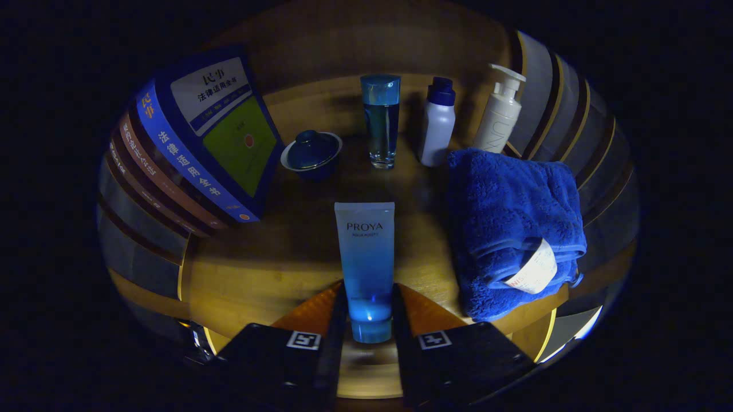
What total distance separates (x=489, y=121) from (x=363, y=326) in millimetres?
286

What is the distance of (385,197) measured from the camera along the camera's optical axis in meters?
0.23

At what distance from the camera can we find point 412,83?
0.20 meters

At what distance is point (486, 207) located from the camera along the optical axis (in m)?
0.14

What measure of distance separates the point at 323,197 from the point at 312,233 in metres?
0.06

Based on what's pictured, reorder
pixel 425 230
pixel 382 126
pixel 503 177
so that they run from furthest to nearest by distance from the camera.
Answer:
1. pixel 425 230
2. pixel 382 126
3. pixel 503 177

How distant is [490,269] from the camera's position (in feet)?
0.37

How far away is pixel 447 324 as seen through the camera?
72 mm

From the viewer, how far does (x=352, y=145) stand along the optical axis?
285 mm

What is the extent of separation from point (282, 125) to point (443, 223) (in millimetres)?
292

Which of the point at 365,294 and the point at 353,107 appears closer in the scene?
the point at 365,294

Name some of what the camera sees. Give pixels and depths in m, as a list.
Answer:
- blue tube (366, 263): 0.111 m
- countertop (257, 274): 0.187 m

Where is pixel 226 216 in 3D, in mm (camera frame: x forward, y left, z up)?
(194, 191, -4)

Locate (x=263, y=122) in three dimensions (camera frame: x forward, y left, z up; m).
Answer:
(0.209, 0.156, 0.152)

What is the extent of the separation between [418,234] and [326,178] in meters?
0.15

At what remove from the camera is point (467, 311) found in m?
0.14

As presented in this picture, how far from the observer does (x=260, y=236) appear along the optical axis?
21.4 cm

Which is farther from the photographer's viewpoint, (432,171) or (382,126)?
(432,171)
